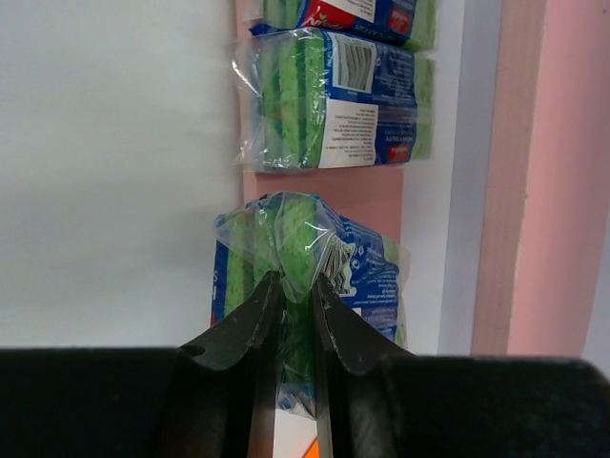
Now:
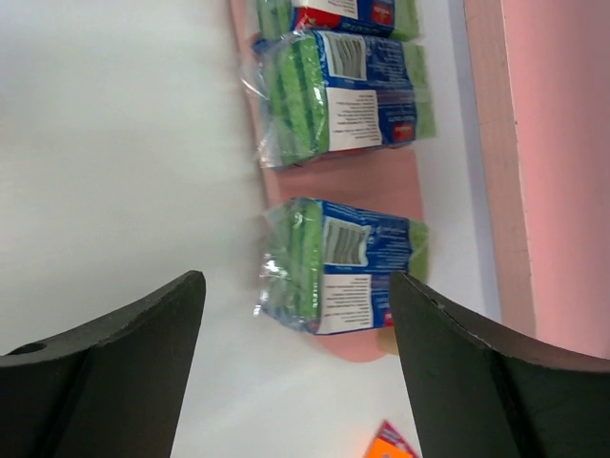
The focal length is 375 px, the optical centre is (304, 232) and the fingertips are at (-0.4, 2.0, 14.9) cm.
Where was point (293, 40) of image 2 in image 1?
[298, 36]
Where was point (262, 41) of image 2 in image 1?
[264, 26]
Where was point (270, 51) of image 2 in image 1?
[271, 40]
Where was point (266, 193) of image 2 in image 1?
[241, 190]
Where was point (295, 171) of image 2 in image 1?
[277, 173]
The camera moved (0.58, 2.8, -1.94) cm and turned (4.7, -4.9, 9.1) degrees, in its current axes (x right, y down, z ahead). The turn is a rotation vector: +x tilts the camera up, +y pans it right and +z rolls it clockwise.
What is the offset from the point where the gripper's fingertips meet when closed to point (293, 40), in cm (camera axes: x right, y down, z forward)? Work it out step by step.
Same point in image 1: (298, 36)
Lens distortion: small
With the camera's turn undone = (298, 36) rotated by (-4.7, 4.9, -9.1) degrees = (302, 74)
Disparity in y = 74 - 40 = 34 px
Pixels from centre = 74 - 232 = -158 px
Depth = (focal length · move down - pixels from centre · move ahead) / disparity = (375 · 2.8 - (-158) · (-1.94)) / 34 = (1050 - 306.52) / 34 = 743.48 / 34 = 21.9 cm
Right of the camera = (x - centre x) · depth / focal length = (293 - 304) · 21.9 / 375 = -0.6 cm
Down from the camera = (y - centre y) · depth / focal length = (40 - 232) · 21.9 / 375 = -11.2 cm
From the fingertips = (right, down, depth) - fingertips = (-0.6, -11.2, 21.9) - (-0.4, 2.0, 14.9) = (-0.2, -13.2, 7.0) cm
Between the fingers? no
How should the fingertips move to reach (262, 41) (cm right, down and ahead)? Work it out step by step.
Same point in image 1: (264, 26)
Lens distortion: small
With the camera's turn undone = (264, 26) rotated by (-4.7, 4.9, -9.1) degrees = (269, 72)
Disparity in y = 72 - 41 = 31 px
Pixels from centre = 72 - 232 = -160 px
Depth = (focal length · move down - pixels from centre · move ahead) / disparity = (375 · 2.8 - (-160) · (-1.94)) / 31 = (1050 - 310.4) / 31 = 739.6 / 31 = 23.9 cm
Right of the camera = (x - centre x) · depth / focal length = (262 - 304) · 23.9 / 375 = -2.7 cm
Down from the camera = (y - centre y) · depth / focal length = (41 - 232) · 23.9 / 375 = -12.2 cm
From the fingertips = (right, down, depth) - fingertips = (-2.7, -12.2, 23.9) - (-0.4, 2.0, 14.9) = (-2.3, -14.2, 9.0) cm
Between the fingers? no
